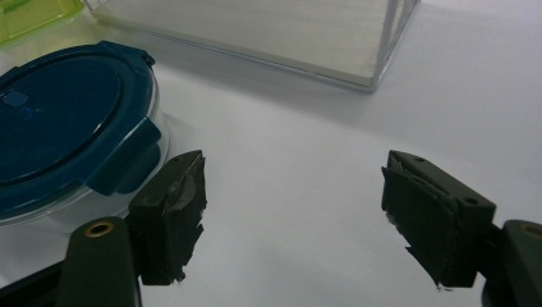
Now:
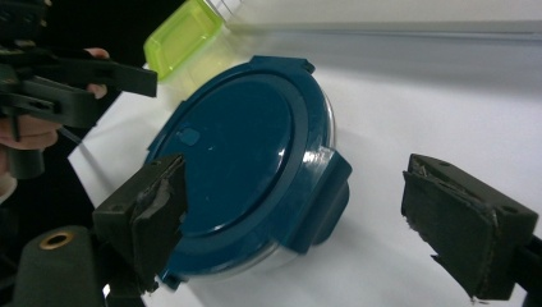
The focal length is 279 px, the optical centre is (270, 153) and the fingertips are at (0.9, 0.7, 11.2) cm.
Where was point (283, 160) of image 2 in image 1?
[103, 123]
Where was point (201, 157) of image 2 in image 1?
[24, 117]
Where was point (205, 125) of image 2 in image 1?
[35, 91]
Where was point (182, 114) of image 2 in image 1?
[13, 79]
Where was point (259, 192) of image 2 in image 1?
[76, 146]
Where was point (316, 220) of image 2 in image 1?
[125, 167]
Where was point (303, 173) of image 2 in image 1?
[117, 132]
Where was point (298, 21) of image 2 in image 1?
[161, 27]
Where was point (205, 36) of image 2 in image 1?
[61, 15]
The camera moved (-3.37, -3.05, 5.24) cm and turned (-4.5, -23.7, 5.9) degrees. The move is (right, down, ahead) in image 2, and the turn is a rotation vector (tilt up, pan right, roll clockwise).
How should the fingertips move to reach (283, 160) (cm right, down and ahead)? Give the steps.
Match in image 1: (103, 123)
Lens distortion: small
Without the rotation = (103, 123) rotated by (4.5, 23.7, -5.9) degrees = (231, 116)
Disparity in x = 231 - 283 = -52 px
Pixels from centre = 231 - 270 = -39 px
Depth = (focal length · move right - pixels from centre · move ahead) / disparity = (279 · (-3.37) - (-39) · 5.24) / (-52) = (-940.23 - (-204.36)) / (-52) = -735.87 / (-52) = 14.2 cm
Right of the camera = (x - centre x) · depth / focal length = (283 - 270) · 14.2 / 279 = 0.7 cm
Down from the camera = (y - centre y) · depth / focal length = (160 - 153) · 14.2 / 279 = 0.4 cm
From the fingertips = (right, down, depth) - fingertips = (0.7, 0.4, 14.2) - (0.9, 0.7, 11.2) = (-0.2, -0.3, 3.0) cm
Would the fingertips close on that exact spot? no
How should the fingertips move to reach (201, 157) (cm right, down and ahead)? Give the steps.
Match in image 1: (24, 117)
Lens distortion: small
Without the rotation = (24, 117) rotated by (4.5, 23.7, -5.9) degrees = (177, 120)
Disparity in y = 120 - 157 = -37 px
Pixels from centre = 120 - 153 = -33 px
Depth = (focal length · move down - pixels from centre · move ahead) / disparity = (279 · (-3.05) - (-33) · 5.24) / (-37) = (-850.95 - (-172.92)) / (-37) = -678.03 / (-37) = 18.3 cm
Right of the camera = (x - centre x) · depth / focal length = (201 - 270) · 18.3 / 279 = -4.5 cm
Down from the camera = (y - centre y) · depth / focal length = (157 - 153) · 18.3 / 279 = 0.3 cm
From the fingertips = (right, down, depth) - fingertips = (-4.5, 0.3, 18.3) - (0.9, 0.7, 11.2) = (-5.4, -0.4, 7.1) cm
Would the fingertips close on that exact spot? no
